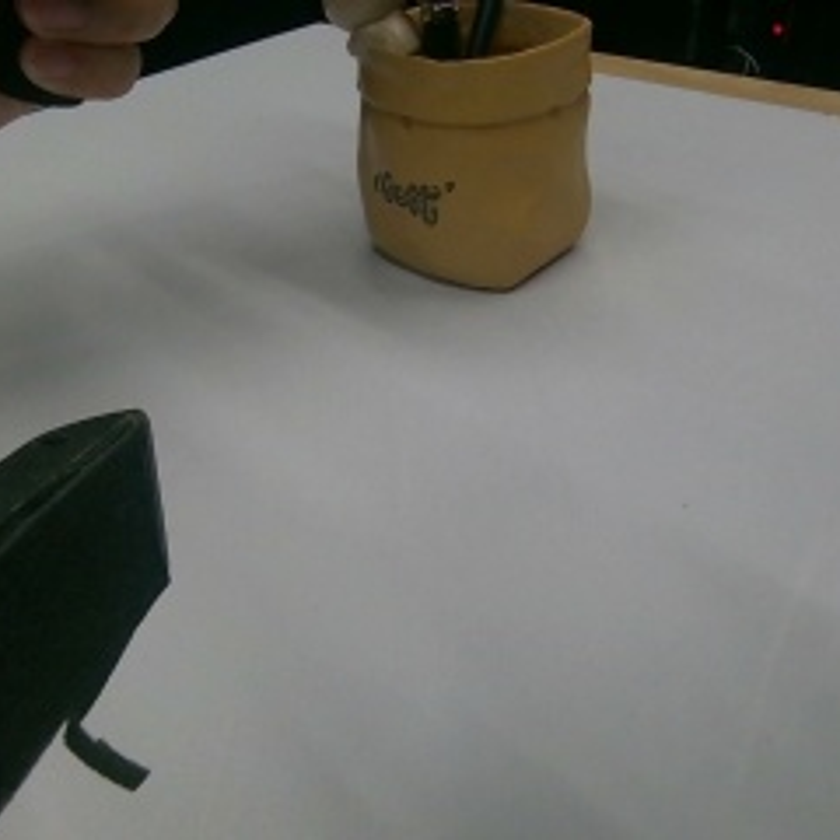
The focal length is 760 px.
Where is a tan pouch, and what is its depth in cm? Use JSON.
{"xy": [474, 183], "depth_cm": 23.9}
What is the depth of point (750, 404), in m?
0.210
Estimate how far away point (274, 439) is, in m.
0.213
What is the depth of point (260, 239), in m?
0.310
